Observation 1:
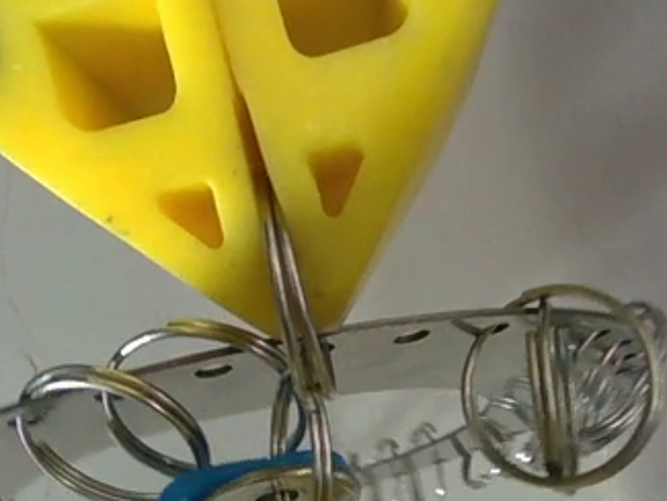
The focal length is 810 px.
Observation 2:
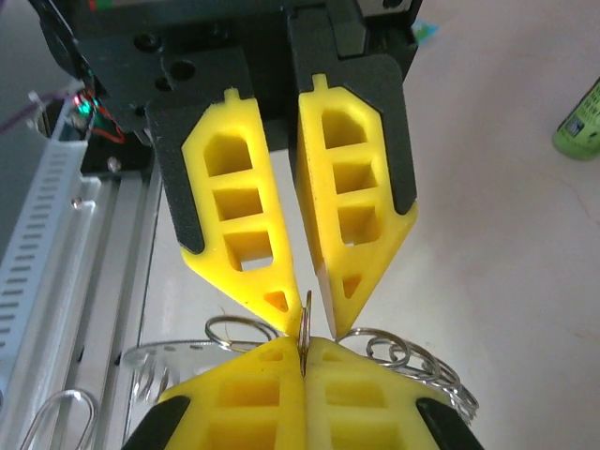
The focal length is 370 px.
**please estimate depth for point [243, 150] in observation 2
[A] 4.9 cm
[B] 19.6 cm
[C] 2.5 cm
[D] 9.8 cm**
D

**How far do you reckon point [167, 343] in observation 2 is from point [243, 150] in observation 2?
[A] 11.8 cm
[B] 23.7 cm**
B

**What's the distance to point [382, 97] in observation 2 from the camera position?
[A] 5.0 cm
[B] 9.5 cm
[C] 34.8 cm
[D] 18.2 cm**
B

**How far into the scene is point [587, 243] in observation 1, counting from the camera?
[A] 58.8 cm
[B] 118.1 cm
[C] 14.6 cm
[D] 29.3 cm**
D

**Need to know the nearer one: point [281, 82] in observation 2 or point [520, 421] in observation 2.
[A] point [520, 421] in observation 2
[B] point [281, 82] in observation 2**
B

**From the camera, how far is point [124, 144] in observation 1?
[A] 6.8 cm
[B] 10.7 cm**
A

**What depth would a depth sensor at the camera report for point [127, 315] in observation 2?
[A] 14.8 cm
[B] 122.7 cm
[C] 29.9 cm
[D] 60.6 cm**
C

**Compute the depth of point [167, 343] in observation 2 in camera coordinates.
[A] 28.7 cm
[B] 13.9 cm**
A

